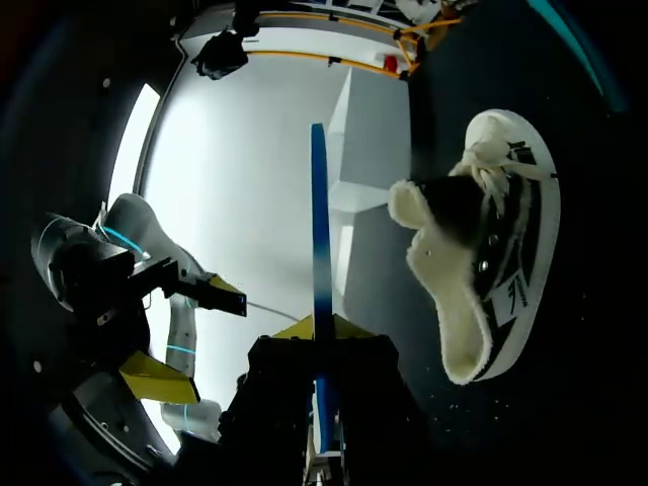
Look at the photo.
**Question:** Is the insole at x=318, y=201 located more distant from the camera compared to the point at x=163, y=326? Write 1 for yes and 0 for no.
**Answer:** 0

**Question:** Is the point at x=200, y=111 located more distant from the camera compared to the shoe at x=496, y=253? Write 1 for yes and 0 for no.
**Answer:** 1

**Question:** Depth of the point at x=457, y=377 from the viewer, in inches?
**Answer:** The point at x=457, y=377 sits 5.4 inches from the camera.

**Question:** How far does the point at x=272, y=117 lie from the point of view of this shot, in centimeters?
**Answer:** From the lens, the point at x=272, y=117 is about 150.1 centimeters away.

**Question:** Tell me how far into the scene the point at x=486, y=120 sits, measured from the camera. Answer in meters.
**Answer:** Looking through the camera, the point at x=486, y=120 is about 0.119 meters away.

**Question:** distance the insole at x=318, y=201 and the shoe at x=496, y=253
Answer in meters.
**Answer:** A straight line from the insole at x=318, y=201 to the shoe at x=496, y=253 would be 0.117 meters long.

